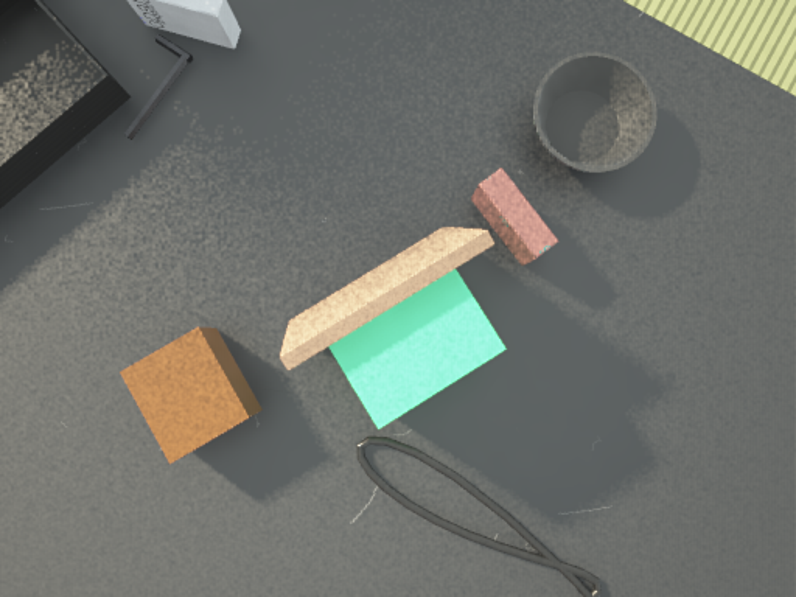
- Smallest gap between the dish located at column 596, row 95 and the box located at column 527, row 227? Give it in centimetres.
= 3.0
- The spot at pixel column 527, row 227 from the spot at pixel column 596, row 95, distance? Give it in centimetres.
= 10.5
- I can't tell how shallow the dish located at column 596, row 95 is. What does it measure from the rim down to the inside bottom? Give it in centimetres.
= 2.0
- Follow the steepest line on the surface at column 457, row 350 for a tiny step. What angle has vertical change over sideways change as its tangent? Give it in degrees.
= 0
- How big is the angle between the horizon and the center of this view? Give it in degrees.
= 85
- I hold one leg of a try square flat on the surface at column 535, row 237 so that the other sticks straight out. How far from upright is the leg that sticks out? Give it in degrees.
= 0
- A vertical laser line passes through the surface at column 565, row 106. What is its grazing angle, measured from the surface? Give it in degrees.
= 89
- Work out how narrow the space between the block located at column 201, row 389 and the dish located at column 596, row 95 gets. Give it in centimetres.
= 21.7
